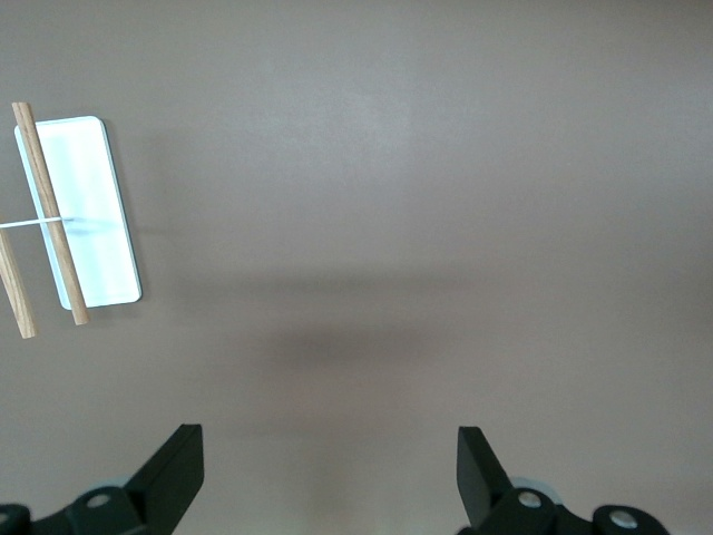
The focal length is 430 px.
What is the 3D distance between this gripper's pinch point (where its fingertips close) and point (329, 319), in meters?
0.435

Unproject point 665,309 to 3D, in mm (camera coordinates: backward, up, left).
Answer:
(-609, -53, -435)

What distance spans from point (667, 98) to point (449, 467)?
23.20 inches

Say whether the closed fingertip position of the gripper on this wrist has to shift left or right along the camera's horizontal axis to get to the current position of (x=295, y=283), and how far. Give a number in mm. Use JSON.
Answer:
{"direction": "left", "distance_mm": 77}

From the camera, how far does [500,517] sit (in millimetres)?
98

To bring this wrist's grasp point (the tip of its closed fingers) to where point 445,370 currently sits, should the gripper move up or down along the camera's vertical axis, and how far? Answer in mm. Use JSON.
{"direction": "down", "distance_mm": 78}

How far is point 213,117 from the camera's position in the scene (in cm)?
53.9

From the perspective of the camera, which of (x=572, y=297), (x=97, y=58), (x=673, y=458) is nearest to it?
(x=97, y=58)

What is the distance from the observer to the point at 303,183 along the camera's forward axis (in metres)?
0.559

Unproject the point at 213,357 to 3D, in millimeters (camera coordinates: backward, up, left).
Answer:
(-604, -119, 206)

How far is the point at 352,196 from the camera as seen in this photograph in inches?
22.23

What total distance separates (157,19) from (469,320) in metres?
0.551

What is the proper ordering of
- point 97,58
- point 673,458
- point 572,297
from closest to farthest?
point 97,58
point 572,297
point 673,458

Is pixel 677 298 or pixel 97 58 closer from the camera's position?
pixel 97 58

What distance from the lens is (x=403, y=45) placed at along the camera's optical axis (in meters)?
0.528

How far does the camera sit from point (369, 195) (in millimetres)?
565

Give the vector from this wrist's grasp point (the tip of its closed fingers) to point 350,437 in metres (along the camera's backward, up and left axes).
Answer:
(-0.471, -0.181, 0.004)

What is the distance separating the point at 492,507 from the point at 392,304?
1.594ft

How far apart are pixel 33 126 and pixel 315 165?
11.92 inches

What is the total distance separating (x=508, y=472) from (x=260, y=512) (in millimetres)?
385

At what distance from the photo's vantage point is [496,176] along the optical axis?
564 millimetres

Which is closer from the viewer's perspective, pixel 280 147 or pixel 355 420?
pixel 280 147

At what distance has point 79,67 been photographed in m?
0.523

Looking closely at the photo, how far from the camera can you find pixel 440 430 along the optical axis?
638 mm

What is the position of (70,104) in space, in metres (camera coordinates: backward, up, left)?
(-0.531, 0.209, 0.359)

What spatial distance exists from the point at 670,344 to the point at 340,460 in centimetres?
51.1

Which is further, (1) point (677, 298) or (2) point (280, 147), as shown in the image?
(1) point (677, 298)
